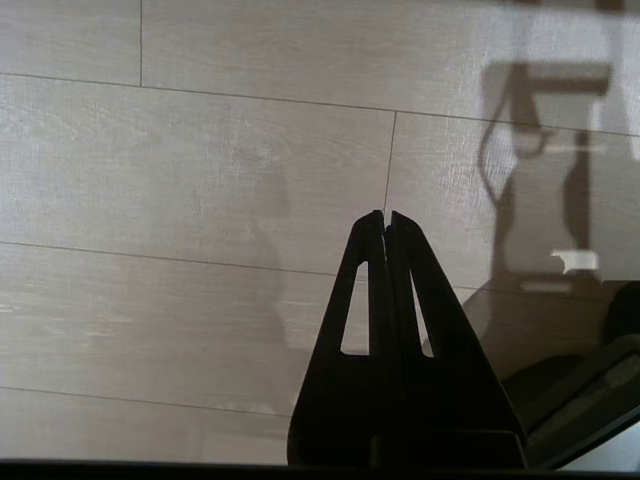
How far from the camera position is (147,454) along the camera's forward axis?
0.603 m

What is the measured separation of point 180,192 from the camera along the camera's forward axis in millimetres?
526

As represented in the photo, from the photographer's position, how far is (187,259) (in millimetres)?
542

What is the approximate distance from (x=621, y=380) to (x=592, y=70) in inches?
13.20

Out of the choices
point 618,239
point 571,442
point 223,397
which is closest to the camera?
point 571,442

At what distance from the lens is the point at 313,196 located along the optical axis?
20.18 inches

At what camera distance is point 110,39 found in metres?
0.497

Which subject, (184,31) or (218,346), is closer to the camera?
(184,31)

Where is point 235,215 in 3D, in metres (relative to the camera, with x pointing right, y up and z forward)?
(-0.100, 0.030, 0.525)

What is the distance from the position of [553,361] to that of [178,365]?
1.574 feet

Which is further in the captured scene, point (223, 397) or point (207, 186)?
point (223, 397)

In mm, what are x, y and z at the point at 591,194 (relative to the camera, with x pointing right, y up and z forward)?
(316, 53, 483)

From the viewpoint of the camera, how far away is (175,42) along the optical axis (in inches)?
19.36

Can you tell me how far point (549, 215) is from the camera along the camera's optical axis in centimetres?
49.2

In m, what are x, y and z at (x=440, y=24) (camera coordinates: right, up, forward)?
(0.130, 0.233, 0.463)

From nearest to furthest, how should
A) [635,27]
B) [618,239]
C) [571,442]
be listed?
[571,442] → [635,27] → [618,239]

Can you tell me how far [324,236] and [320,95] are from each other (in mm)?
161

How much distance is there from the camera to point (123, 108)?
20.14 inches

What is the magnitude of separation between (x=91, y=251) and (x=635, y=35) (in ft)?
2.202

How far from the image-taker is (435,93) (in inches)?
18.79

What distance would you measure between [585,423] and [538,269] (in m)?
0.235

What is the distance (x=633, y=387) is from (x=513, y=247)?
231 millimetres
